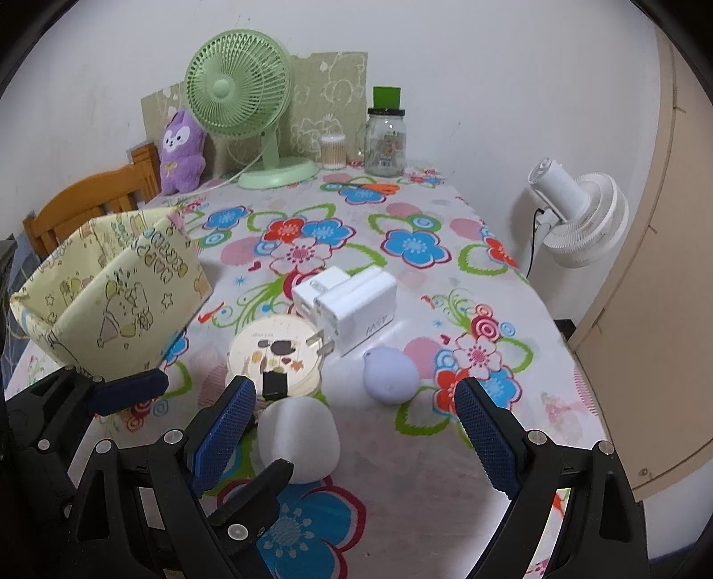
How far is the tabletop at (400, 209) from where the picture was taken?
(1) 1.665 m (2) 3.478 m (3) 0.797 m (4) 0.382 m
4
i need the depth for the yellow box at (129, 299)
(1) 0.272 m (2) 0.148 m
2
Can you measure the yellow box at (129, 299) to point (351, 435)?
(1) 0.373 m (2) 0.259 m (3) 0.181 m
3
Not the pixel distance, the real one: how far is the tabletop at (400, 209) from point (468, 97)?
(1) 0.424 m (2) 0.269 m
1
what's the real distance point (342, 389) to point (137, 168)
(1) 4.505 m (2) 0.792 m (3) 1.414 m (4) 2.524 m
2
Tell me how far into the scene point (583, 287) sits, measured from the camera.
(1) 0.421 m (2) 1.871 m (3) 3.945 m (4) 0.887 m
4
closest to cam between point (468, 97) and point (342, 389)?
(1) point (468, 97) (2) point (342, 389)
2
